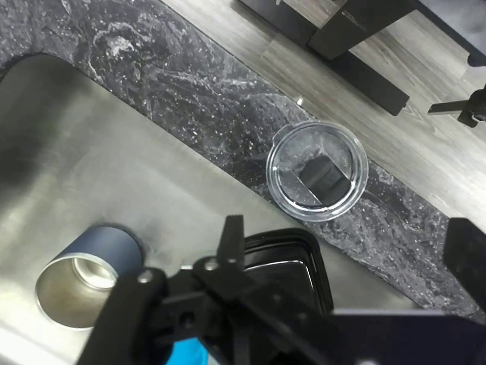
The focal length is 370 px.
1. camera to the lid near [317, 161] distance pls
32.4cm
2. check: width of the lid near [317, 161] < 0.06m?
no
